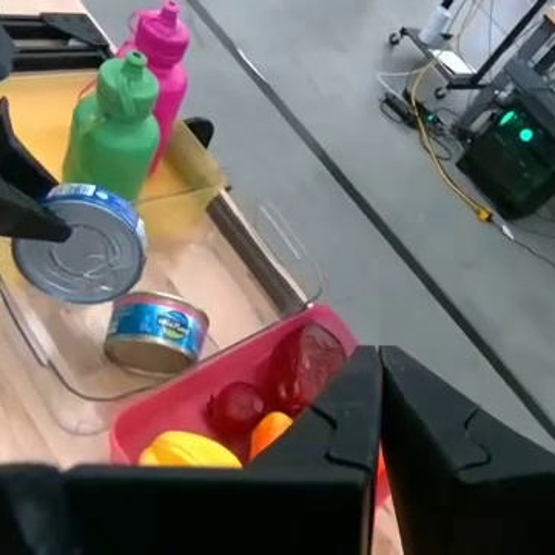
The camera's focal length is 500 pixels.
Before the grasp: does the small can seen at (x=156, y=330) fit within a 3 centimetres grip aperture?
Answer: No.
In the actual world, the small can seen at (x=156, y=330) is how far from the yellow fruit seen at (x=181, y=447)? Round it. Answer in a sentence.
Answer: That's roughly 10 centimetres.
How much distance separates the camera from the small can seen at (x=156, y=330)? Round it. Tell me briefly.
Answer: Approximately 41 centimetres.
